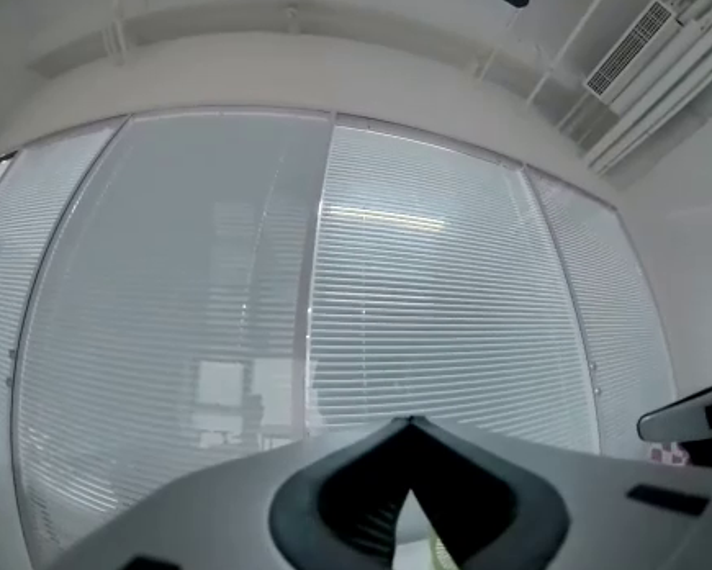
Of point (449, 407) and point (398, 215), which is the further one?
point (398, 215)

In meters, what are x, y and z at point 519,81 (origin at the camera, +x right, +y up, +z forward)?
(1.152, 1.601, 1.324)

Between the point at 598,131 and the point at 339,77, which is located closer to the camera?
the point at 339,77

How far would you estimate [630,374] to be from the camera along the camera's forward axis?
65.7 cm

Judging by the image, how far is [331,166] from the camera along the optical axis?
0.871 metres

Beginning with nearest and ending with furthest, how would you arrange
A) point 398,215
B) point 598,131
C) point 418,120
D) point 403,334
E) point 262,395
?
point 262,395
point 403,334
point 398,215
point 418,120
point 598,131

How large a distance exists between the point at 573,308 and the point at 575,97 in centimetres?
188.9

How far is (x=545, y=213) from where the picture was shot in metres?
0.935

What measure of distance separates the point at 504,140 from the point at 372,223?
1032 mm

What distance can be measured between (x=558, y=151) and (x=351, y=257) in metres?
1.679

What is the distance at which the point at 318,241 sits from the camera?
745 mm

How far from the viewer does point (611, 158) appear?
1132 millimetres

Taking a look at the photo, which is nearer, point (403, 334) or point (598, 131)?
point (403, 334)

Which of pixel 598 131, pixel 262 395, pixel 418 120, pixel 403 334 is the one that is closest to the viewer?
pixel 262 395

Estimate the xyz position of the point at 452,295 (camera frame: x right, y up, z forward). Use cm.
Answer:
(29.8, -3.2, 72.4)

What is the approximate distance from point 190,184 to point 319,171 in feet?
1.466

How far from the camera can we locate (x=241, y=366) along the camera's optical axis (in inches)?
23.01

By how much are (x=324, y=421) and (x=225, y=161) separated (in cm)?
90.4

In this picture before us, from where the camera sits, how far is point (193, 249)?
26.87 inches

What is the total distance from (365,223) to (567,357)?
87.0cm

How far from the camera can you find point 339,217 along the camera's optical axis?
0.787m

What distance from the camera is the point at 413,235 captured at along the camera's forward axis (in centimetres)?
79.4

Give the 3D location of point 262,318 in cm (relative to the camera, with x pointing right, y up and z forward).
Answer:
(-24.4, -8.5, 63.8)
